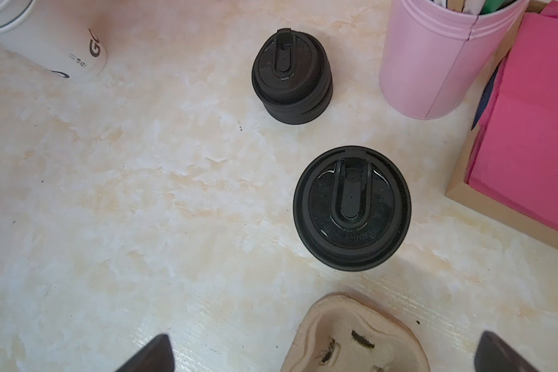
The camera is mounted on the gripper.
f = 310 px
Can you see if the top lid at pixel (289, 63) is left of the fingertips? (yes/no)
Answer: Yes
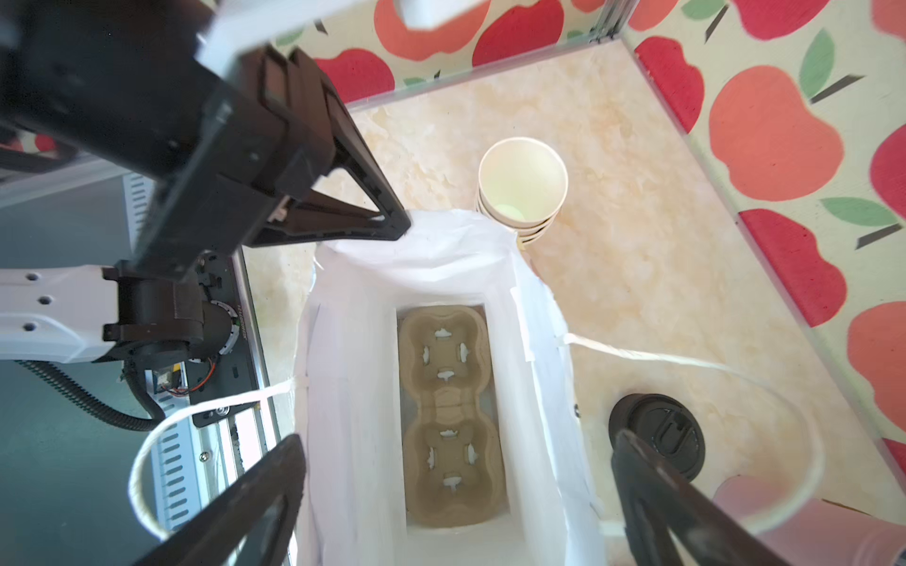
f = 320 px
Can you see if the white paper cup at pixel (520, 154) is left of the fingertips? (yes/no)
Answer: No
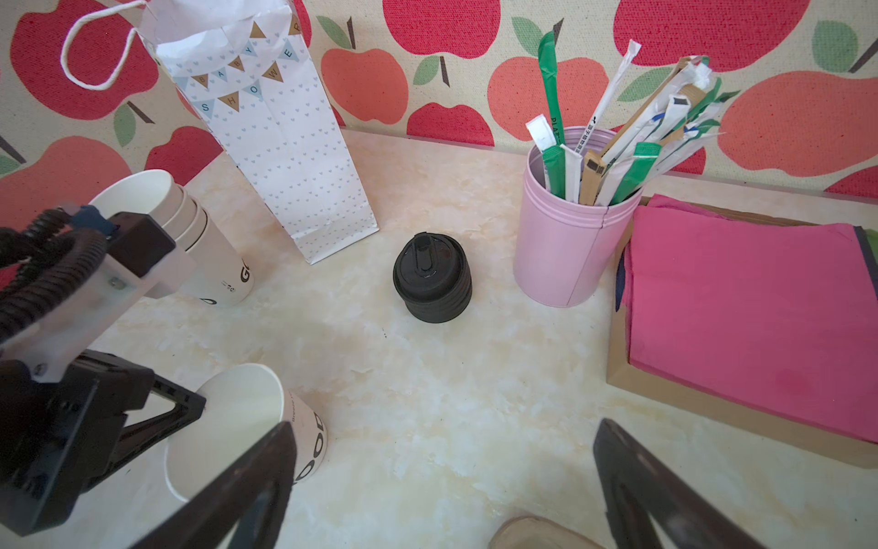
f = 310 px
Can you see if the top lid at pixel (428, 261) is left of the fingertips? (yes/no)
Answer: Yes
